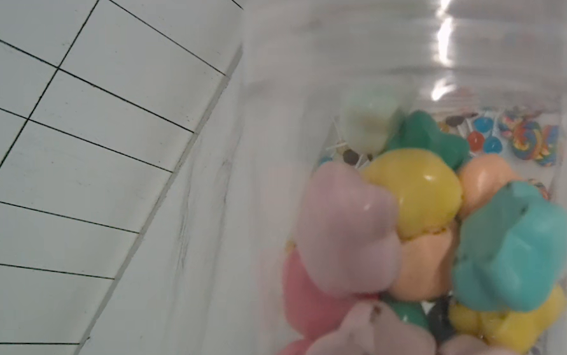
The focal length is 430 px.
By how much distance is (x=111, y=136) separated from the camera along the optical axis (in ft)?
1.757

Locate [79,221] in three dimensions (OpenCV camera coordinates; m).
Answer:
(-0.205, 0.043, 0.551)

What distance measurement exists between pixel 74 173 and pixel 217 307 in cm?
21.6

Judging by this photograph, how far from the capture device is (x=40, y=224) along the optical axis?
531 mm

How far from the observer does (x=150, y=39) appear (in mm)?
520

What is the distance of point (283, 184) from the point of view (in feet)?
0.226

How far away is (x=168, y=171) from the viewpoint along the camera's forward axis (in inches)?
21.59

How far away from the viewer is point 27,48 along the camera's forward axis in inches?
18.45

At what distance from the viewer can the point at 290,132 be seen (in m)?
0.069

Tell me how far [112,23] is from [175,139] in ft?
0.441

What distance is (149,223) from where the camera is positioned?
53.8 centimetres

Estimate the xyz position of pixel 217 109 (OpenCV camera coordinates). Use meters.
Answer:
(-0.064, -0.071, 0.514)

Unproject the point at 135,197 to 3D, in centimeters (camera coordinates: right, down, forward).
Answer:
(-15.9, 2.1, 57.6)

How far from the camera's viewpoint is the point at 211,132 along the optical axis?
1.669 ft
